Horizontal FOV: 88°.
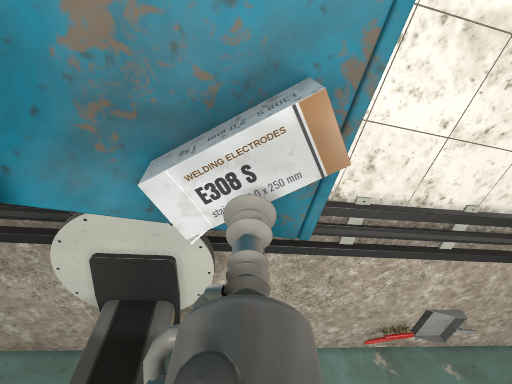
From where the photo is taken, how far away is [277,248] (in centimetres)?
103.6

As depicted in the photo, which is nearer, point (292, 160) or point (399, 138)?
point (292, 160)

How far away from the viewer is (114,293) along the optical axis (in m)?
0.766

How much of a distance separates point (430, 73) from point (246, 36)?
2.770ft

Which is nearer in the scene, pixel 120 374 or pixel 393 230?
pixel 120 374

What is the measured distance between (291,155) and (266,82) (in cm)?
4.8

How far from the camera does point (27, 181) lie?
0.180 metres

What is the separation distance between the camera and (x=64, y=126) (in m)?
0.163

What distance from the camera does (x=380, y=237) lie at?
1069mm

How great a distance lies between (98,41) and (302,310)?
141.1 cm

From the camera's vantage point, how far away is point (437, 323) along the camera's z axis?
1.502 m

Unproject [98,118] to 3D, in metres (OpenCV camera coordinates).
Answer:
(-0.096, -0.045, 0.162)

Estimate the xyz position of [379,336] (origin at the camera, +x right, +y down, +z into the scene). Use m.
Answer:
(0.715, 0.837, 1.534)

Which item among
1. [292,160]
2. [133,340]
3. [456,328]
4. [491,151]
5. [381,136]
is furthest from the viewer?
[456,328]

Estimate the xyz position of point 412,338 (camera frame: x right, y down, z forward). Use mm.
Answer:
(932, 873, 1578)

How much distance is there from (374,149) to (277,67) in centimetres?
82.6

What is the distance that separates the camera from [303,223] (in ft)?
0.729

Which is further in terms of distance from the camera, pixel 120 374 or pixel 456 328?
pixel 456 328

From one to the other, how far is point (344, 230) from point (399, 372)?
3.554ft

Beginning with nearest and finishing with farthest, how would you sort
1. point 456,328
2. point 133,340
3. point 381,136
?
point 133,340 → point 381,136 → point 456,328

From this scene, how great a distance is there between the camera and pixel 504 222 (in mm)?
1062

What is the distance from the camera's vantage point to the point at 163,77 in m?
0.153

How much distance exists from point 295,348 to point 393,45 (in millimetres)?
168
